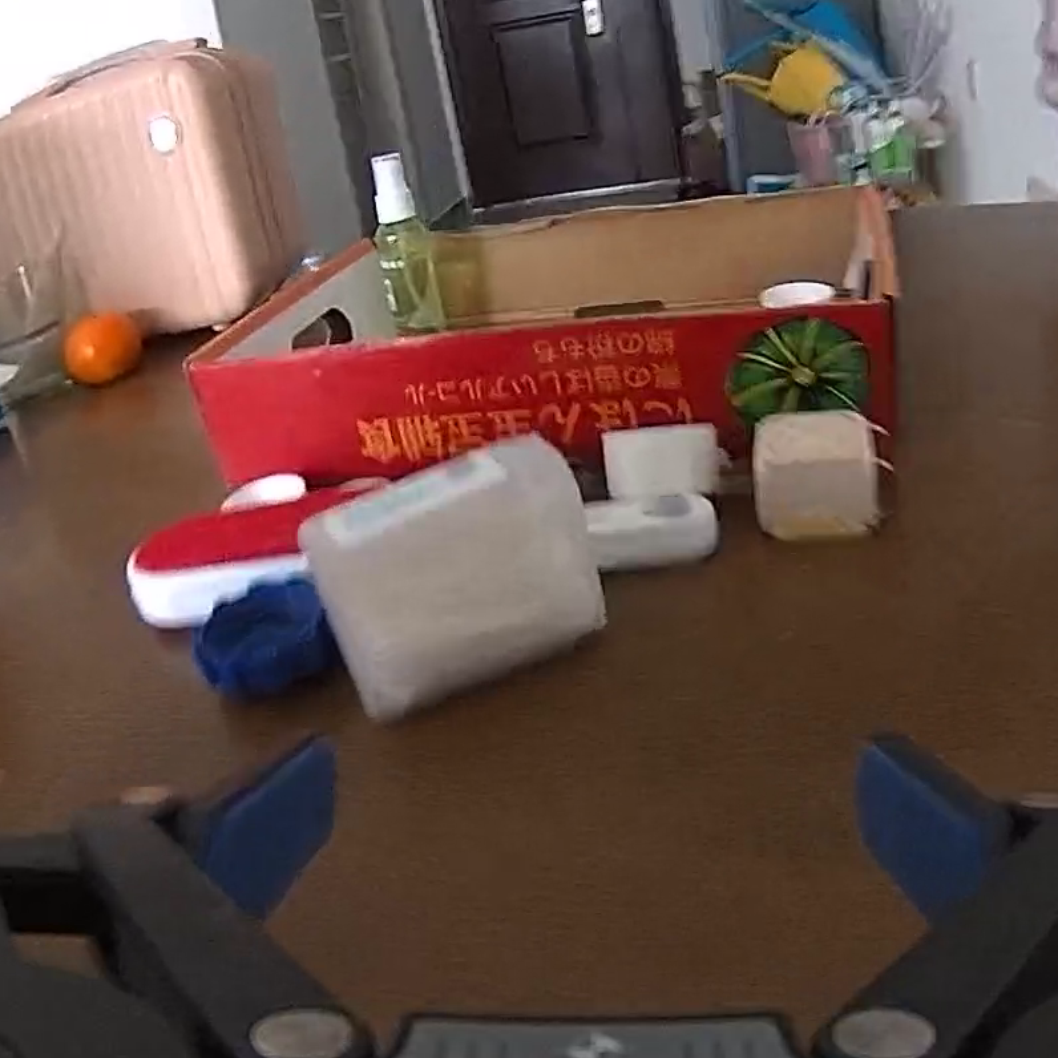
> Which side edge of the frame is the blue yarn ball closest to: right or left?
left
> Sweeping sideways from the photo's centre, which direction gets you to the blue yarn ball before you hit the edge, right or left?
left
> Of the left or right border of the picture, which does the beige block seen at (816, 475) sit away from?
left
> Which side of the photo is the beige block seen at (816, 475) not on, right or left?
left
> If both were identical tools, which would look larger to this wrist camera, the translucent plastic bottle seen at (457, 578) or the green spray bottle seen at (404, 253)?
the translucent plastic bottle
